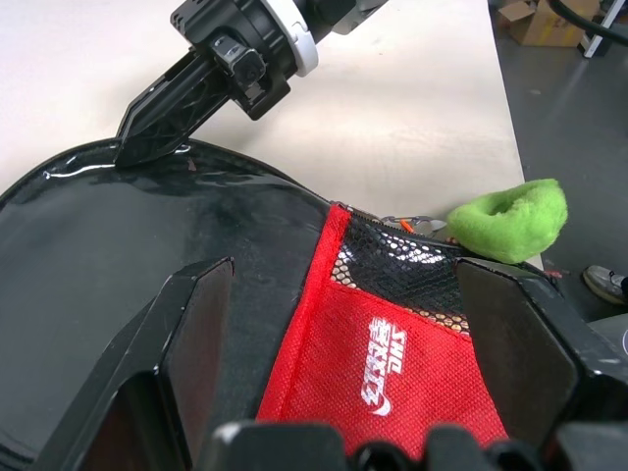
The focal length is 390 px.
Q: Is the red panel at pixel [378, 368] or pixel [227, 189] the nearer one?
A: the red panel at pixel [378, 368]
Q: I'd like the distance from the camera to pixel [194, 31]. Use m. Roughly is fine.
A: 0.18 m
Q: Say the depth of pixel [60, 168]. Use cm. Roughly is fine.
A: 21 cm
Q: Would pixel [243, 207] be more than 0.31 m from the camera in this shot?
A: no
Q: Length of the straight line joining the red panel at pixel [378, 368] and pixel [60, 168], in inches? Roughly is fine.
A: 8 in
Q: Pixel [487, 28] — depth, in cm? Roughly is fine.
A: 44 cm
